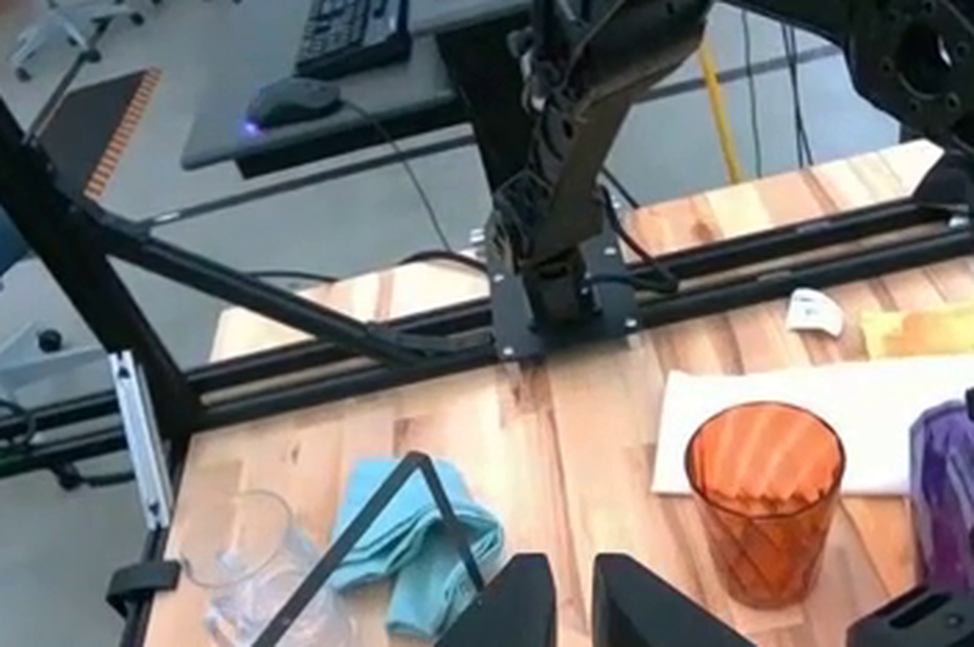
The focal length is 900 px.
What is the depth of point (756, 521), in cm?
49.2
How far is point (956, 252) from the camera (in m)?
0.747
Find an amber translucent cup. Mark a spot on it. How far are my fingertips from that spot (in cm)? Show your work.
Where the fingertips would meet: pixel (579, 588), depth ≈ 10.9 cm
Amber translucent cup: pixel (765, 460), depth ≈ 52.6 cm
Ahead = object depth − fingertip depth = 52.6 − 10.9 = 41.7 cm
Right of the fingertips ≈ 14.9 cm
Down from the fingertips ≈ -0.4 cm
Total distance = √(ahead² + right² + down²) = √(41.7² + 14.9² + (-0.4)²) = 44.3 cm
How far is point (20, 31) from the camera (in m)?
4.649
